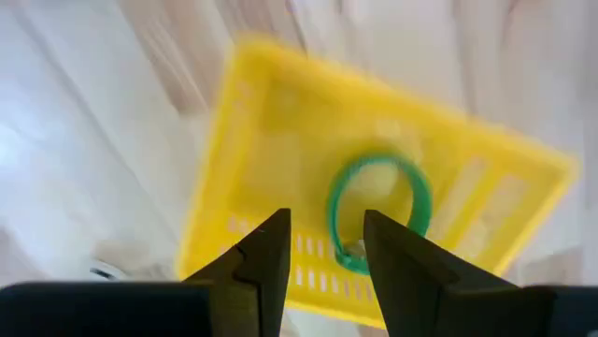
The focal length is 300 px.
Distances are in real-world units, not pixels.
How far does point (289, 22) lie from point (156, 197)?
0.131 metres

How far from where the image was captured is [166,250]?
20.4cm

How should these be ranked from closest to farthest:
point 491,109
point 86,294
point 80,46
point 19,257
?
point 86,294 → point 80,46 → point 491,109 → point 19,257

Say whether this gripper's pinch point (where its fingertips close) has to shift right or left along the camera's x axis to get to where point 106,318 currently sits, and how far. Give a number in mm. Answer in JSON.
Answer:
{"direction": "left", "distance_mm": 34}

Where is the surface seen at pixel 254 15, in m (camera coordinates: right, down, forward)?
(-0.023, -0.080, 0.157)

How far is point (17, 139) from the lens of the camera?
173 mm

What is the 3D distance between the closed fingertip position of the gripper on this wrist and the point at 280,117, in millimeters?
85

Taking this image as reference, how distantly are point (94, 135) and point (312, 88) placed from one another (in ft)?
0.423

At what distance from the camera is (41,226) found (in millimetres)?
193

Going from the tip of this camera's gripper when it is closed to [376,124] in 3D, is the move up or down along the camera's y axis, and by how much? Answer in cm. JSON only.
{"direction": "up", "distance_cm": 4.5}

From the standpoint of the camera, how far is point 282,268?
0.087 meters

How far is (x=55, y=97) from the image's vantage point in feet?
0.546

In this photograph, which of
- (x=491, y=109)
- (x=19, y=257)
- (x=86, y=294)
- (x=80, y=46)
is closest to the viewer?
(x=86, y=294)

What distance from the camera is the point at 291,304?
0.158 meters

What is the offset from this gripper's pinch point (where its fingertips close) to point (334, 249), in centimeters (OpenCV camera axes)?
(1.1, 3.0, 7.8)

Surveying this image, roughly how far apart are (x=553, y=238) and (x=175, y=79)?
0.274 metres

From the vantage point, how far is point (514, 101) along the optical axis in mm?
179

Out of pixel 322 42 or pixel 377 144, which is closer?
pixel 322 42

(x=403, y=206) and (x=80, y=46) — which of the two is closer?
(x=80, y=46)

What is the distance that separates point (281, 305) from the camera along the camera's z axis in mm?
88

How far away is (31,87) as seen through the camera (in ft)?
0.538

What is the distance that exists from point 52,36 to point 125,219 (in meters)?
0.109

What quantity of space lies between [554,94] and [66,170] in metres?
0.296

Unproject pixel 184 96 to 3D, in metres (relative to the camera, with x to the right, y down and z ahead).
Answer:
(-0.065, -0.041, 0.169)

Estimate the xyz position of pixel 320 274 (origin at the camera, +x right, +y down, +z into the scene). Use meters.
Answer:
(0.012, 0.061, 0.178)

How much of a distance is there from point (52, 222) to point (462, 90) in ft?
0.875

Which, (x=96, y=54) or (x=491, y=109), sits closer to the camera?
(x=96, y=54)
